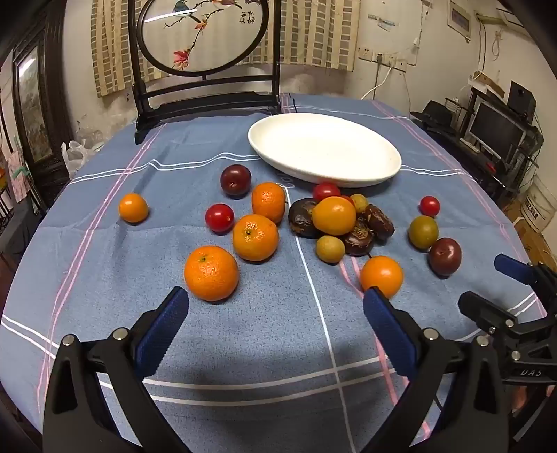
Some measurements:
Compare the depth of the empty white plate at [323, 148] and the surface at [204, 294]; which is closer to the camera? the surface at [204, 294]
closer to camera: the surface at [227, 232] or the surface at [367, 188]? the surface at [227, 232]
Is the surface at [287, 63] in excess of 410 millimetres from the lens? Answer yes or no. yes
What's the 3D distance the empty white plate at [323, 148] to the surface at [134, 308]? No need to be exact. 359 millimetres
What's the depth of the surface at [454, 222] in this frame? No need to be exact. 240 millimetres
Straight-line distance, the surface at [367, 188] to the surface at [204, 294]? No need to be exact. 249 millimetres
